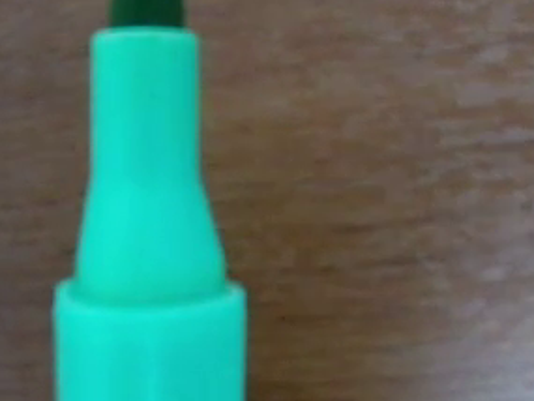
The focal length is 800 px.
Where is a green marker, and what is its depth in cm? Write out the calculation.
Pixel: (150, 317)
Opposite edges: (57, 341), (244, 341)
Size in the image = 244 - 57 = 187 px
Physical size: about 1.2 cm
Distance from the camera = focal length * physical size / size in the image = 800 * 1.2 / 187 = 5.1 cm
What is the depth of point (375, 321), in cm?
8.9
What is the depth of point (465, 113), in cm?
8.8
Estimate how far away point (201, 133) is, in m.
0.093
